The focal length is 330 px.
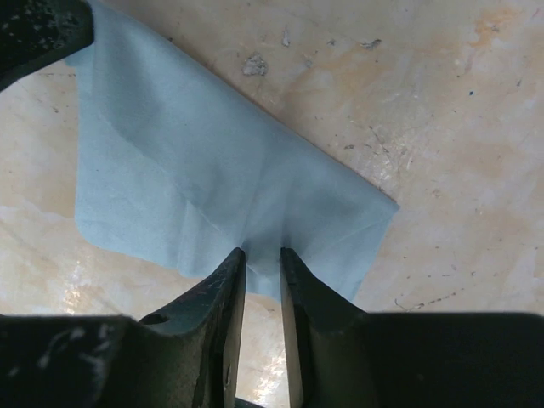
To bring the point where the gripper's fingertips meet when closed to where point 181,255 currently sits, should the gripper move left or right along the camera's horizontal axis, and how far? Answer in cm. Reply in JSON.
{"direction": "left", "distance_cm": 3.8}

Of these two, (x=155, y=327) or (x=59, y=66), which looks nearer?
(x=155, y=327)

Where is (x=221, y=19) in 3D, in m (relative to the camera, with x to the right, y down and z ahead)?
(-0.018, -0.068, 0.120)

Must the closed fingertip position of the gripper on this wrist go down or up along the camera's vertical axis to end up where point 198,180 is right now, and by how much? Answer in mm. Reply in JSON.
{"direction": "up", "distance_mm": 31}

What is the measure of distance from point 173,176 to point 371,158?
3.22 inches

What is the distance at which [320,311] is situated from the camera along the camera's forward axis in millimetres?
77

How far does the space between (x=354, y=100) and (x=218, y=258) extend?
90mm

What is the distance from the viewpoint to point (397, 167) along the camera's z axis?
0.442 feet

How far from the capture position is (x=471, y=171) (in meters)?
0.13

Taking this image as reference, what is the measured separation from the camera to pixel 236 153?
13.4 centimetres

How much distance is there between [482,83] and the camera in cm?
12.2

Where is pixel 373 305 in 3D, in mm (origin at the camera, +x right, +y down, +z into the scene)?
(49, 47, 159)

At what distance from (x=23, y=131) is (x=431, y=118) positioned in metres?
0.17

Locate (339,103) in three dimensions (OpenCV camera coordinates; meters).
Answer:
(0.026, -0.040, 0.128)

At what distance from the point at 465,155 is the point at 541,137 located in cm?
2.8

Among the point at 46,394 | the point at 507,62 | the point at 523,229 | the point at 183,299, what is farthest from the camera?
the point at 523,229

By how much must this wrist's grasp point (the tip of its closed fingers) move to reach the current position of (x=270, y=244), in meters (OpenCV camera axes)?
(0.003, -0.003, 0.000)

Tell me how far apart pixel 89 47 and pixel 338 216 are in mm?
113

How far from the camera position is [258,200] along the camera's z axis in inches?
5.57

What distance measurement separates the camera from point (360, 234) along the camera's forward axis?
0.14 m

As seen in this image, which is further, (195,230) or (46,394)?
(195,230)

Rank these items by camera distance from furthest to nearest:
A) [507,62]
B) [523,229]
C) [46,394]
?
[523,229] > [507,62] > [46,394]

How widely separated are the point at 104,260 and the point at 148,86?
8.6cm

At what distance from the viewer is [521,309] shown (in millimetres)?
155

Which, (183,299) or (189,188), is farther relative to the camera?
(189,188)

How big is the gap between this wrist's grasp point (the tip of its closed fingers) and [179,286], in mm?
47

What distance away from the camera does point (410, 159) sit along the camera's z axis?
0.437 ft
